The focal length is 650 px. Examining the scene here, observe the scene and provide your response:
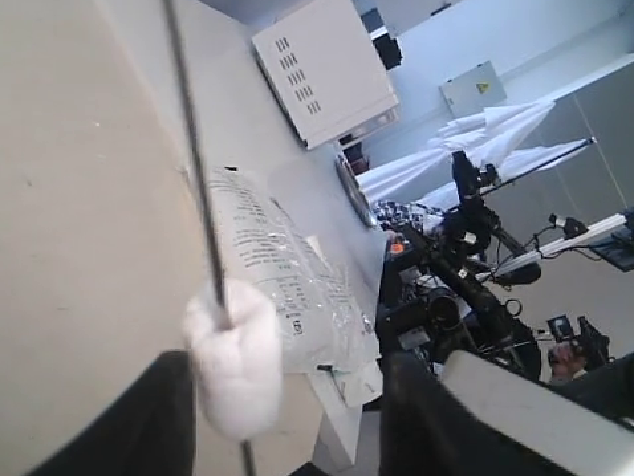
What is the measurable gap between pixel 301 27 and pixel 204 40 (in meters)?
0.38

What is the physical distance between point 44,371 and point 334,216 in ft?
3.86

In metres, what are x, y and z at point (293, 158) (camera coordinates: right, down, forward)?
(-0.051, -0.174, 1.421)

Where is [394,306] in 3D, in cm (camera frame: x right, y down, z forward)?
(18.4, 16.4, 157.0)

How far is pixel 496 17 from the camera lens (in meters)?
5.40

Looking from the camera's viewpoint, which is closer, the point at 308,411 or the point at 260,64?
the point at 308,411

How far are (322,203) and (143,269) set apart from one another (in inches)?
36.27

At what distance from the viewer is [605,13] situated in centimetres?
533.8

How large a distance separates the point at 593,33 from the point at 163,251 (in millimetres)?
5568

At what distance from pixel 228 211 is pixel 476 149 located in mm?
3090

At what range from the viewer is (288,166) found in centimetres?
132.1

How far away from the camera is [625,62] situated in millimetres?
5390

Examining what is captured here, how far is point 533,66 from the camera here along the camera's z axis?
5.51 m

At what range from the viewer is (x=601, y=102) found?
5.47 m

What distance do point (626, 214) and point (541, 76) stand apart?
163.85 inches

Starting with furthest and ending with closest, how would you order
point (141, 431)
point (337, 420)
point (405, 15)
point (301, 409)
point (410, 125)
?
point (410, 125) > point (405, 15) > point (337, 420) > point (301, 409) > point (141, 431)

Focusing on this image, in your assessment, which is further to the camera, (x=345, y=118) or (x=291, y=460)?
(x=345, y=118)

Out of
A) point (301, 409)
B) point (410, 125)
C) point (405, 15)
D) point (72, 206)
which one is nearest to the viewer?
point (72, 206)

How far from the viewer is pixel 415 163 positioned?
3592mm

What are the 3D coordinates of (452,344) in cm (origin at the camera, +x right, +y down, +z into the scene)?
(29.9, 23.4, 146.7)

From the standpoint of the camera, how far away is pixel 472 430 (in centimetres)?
9.1

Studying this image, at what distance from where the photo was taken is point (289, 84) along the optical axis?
1498mm
